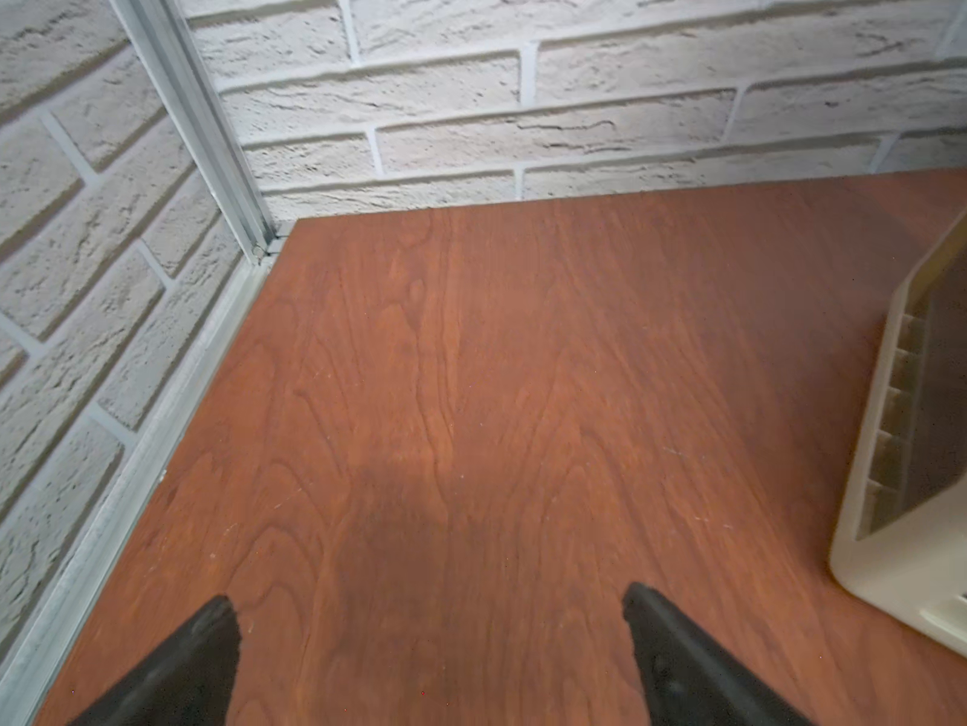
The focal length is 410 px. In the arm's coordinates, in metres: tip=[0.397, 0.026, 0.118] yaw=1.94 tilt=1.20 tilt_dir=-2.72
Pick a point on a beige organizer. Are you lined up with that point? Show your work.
Beige organizer: at (903, 525)
Going straight down, the gripper lands at: (471, 675)
Offset right in the image ≈ 0.164 m
Offset up in the image ≈ 0.034 m
Image right, in the arm's axes = (cos(yaw), sin(yaw)) = (cos(1.94), sin(1.94)) = (-0.361, 0.933)
Image up, in the arm's axes = (-sin(yaw), cos(yaw)) = (-0.933, -0.361)
Move = offset right × image right + offset up × image up = 0.164 × (-0.361, 0.933) + 0.034 × (-0.933, -0.361) = (-0.091, 0.141) m
Target = tip + move = (0.397, 0.026) + (-0.091, 0.141) = (0.306, 0.167) m
Distance to move = √((-0.091)² + 0.141²) = 0.168 m
Lined up (within 0.02 m)? 0.168 ≥ 0.02, so no
